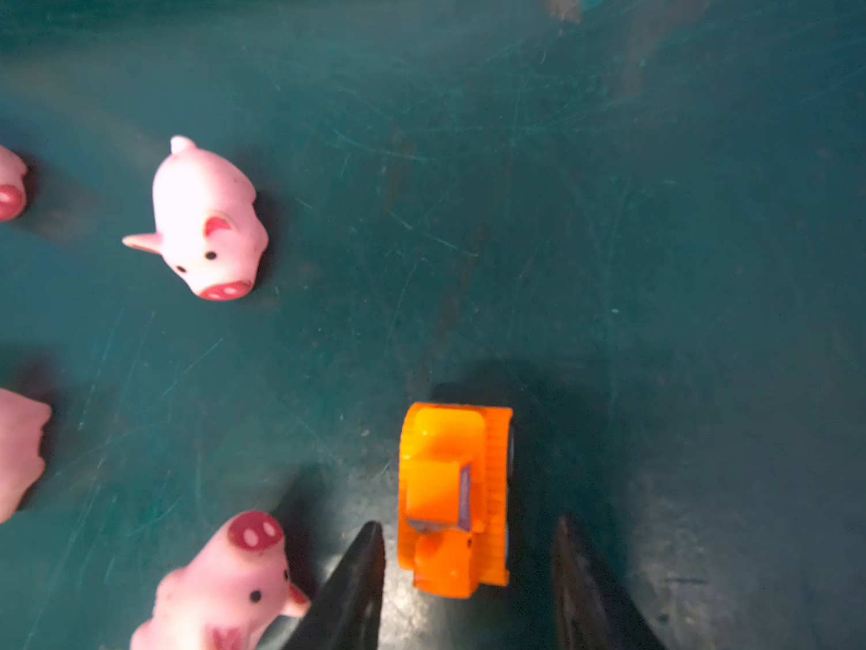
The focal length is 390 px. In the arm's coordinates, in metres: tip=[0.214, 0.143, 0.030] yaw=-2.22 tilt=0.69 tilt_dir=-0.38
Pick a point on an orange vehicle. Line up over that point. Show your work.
Orange vehicle: pixel (451, 479)
Going straight down, the gripper lands at: (454, 540)
Gap right in the picture: about 0.001 m
Gap up in the picture: about 0.015 m
Picture right, in the arm's axes = (cos(yaw), sin(yaw)) = (cos(-2.22), sin(-2.22)) = (-0.605, -0.797)
Picture up, in the arm's axes = (-sin(yaw), cos(yaw)) = (0.797, -0.605)
Move = gap right * picture right + gap up * picture up = 0.001 * (-0.605, -0.797) + 0.015 * (0.797, -0.605) = (0.011, -0.010) m
Target = tip + move = (0.214, 0.143) + (0.011, -0.010) = (0.225, 0.133) m
Length of the move = sqrt(0.011^2 + (-0.010)^2) = 0.015 m
Lined up before the move (within 0.02 m)? 0.015 < 0.02, so yes
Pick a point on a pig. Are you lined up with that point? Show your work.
Pig: pixel (220, 604)
Going straight down, the gripper lands at: (454, 540)
Gap right in the picture: about -0.059 m
Gap up in the picture: about -0.016 m
Picture right, in the arm's axes = (cos(yaw), sin(yaw)) = (cos(-2.22), sin(-2.22)) = (-0.605, -0.797)
Picture up, in the arm's axes = (-sin(yaw), cos(yaw)) = (0.797, -0.605)
Move = gap right * picture right + gap up * picture up = -0.059 * (-0.605, -0.797) + (-0.016) * (0.797, -0.605) = (0.023, 0.057) m
Target = tip + move = (0.214, 0.143) + (0.023, 0.057) = (0.237, 0.200) m
Length of the move = sqrt(0.023^2 + 0.057^2) = 0.061 m
Lined up (within 0.02 m)? 0.061 >= 0.02, so no
